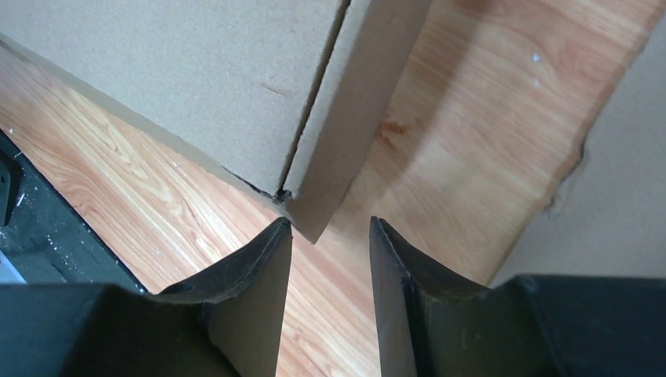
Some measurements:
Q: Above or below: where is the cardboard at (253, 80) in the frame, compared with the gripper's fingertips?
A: Above.
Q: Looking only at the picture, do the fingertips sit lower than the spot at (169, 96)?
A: Yes.
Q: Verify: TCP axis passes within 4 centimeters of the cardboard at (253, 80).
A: No.
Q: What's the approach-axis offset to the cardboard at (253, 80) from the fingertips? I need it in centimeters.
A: 0.7 centimeters.
